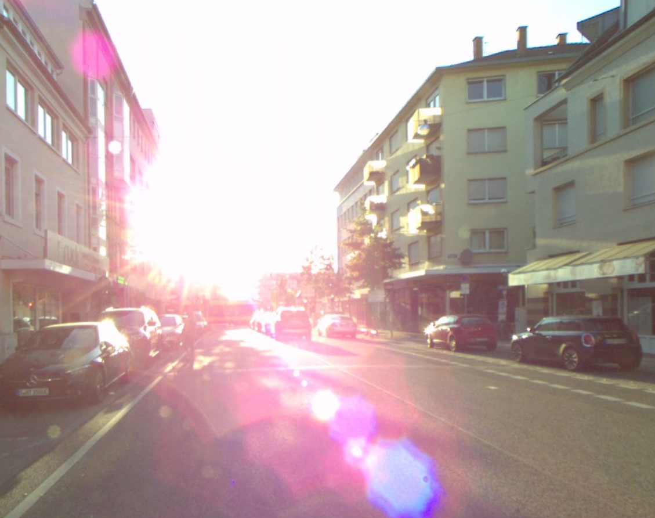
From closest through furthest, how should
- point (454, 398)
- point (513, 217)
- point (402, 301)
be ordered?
point (454, 398) < point (513, 217) < point (402, 301)

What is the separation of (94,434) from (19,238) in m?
11.3

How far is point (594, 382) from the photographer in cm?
1283

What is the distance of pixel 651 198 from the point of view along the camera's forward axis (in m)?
18.7

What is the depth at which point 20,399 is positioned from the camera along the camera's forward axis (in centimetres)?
776

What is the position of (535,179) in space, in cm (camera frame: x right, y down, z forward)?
(878, -331, 2476)

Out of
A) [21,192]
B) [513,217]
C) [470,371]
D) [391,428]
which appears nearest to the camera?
[391,428]

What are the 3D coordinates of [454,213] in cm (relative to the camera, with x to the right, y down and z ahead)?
(750, -262, 3417)

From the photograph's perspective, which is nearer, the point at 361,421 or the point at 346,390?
the point at 361,421

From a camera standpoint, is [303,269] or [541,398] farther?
[303,269]

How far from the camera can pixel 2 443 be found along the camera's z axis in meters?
6.55

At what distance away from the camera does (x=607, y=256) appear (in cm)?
2038

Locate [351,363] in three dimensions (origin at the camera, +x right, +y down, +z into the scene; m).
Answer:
(0.64, 3.15, 15.71)

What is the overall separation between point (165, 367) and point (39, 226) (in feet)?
24.5

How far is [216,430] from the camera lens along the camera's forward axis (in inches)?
282

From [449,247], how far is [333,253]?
23.9 meters

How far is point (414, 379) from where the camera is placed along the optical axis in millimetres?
12365

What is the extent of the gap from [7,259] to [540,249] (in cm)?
2078

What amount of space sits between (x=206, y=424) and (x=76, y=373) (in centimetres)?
256

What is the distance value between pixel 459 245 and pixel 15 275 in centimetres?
2575

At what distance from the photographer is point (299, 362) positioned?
15920mm

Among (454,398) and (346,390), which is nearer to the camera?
(454,398)

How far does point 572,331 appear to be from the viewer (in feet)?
52.9
